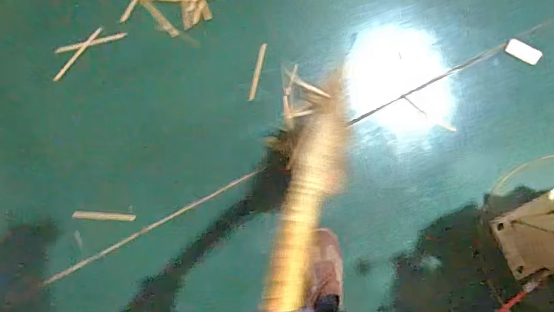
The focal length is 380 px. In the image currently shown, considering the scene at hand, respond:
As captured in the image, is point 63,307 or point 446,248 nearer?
point 63,307

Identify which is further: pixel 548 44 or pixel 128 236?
pixel 548 44

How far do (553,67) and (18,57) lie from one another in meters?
1.44

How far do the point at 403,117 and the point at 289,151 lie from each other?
32.6 centimetres

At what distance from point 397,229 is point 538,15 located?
2.319 ft

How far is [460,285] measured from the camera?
104.7cm

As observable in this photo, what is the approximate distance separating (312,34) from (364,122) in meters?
0.27

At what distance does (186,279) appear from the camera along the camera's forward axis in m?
0.98

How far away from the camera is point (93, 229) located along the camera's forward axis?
37.38 inches

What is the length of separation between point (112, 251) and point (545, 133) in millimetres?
1219

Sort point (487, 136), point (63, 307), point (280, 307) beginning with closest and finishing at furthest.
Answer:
point (280, 307), point (63, 307), point (487, 136)

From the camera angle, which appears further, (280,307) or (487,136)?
(487,136)

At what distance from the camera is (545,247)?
1.02 metres

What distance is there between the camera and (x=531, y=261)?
102.5 centimetres

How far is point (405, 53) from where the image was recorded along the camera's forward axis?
3.275 feet

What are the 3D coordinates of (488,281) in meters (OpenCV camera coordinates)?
(0.574, 0.341, 1.038)

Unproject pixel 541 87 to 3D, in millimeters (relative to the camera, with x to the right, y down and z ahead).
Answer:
(749, -193, 1082)

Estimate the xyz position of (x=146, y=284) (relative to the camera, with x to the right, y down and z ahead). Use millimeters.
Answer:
(-327, 322, 960)

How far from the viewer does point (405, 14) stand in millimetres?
1030

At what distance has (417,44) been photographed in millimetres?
1018

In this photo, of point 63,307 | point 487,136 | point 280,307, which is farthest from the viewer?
point 487,136

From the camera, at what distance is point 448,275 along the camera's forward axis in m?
1.05

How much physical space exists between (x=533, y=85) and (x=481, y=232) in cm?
43.9
